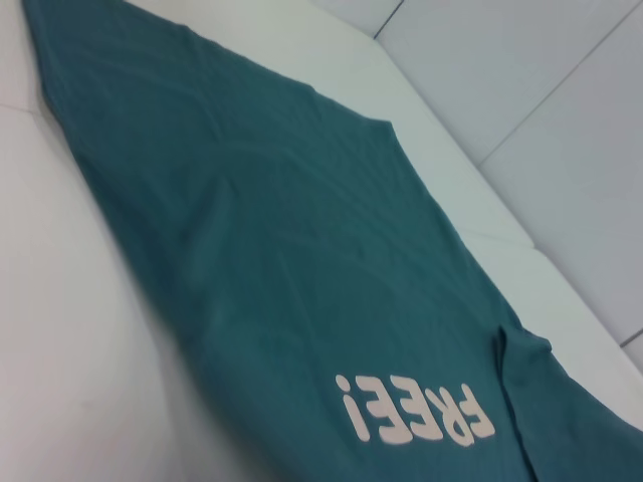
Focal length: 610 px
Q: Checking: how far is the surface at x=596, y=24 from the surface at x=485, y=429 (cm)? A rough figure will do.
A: The segment joining the surface at x=596, y=24 and the surface at x=485, y=429 has a length of 78 centimeters.
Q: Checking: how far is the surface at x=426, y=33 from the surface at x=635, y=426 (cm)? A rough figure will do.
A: The segment joining the surface at x=426, y=33 and the surface at x=635, y=426 has a length of 82 centimeters.
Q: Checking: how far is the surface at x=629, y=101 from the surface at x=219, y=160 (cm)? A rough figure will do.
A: The segment joining the surface at x=629, y=101 and the surface at x=219, y=160 has a length of 72 centimeters.
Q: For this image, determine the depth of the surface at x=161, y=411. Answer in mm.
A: Measured from the camera, the surface at x=161, y=411 is 323 millimeters away.
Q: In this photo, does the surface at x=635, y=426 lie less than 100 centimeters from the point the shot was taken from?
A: yes
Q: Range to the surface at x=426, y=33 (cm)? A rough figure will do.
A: The camera sees the surface at x=426, y=33 at a depth of 123 centimeters.
